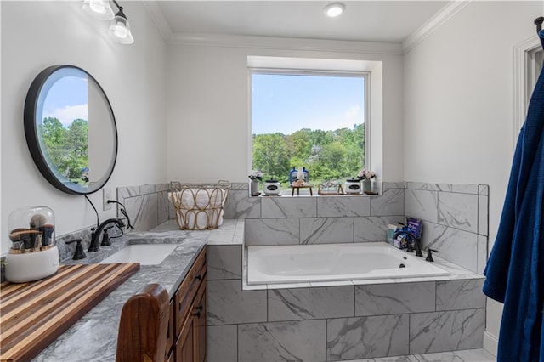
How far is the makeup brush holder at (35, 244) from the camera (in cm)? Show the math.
Opposite edges: (32, 206), (32, 281)
True span ≈ 25.9 cm
Span in pixels = 281 − 206 = 75 px
Focal length ≈ 260 px
Distance = focal length × true span ÷ span in pixels = 260 × 25.9 ÷ 75 = 89.8 cm
